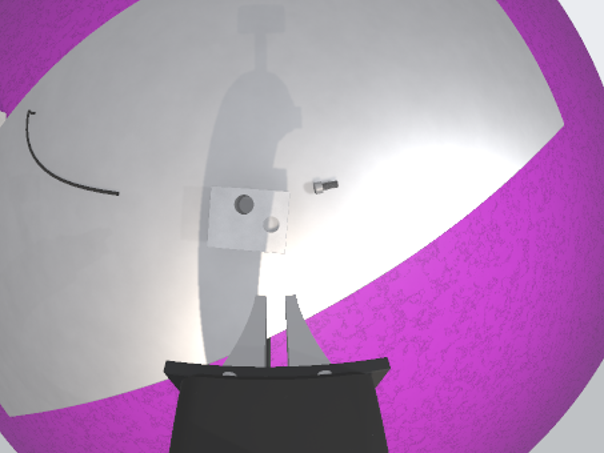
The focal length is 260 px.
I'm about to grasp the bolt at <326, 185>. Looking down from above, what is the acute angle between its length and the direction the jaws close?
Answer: 12 deg
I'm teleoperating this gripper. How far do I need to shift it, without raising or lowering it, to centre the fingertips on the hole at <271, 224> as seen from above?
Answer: 1.1 in
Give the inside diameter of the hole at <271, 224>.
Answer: 0.7 in
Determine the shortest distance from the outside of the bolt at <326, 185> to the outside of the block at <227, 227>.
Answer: 1.4 in
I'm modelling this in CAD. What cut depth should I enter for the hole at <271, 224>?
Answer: 0.3 in
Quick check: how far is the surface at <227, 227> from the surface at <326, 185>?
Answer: 5.4 in
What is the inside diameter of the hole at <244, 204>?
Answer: 0.9 in
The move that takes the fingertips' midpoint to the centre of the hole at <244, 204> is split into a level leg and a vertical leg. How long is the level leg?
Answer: 2.4 in
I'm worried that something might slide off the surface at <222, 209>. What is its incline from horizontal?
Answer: 0 deg
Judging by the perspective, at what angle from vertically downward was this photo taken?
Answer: 8 deg
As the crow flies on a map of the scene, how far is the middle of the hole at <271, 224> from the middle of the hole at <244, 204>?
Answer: 1.5 in
